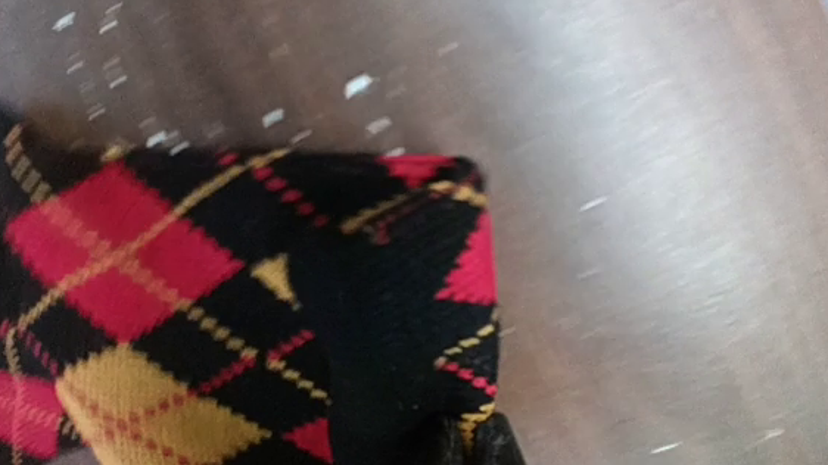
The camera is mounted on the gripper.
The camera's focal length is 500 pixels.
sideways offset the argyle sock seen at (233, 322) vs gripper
Around 45 mm left.
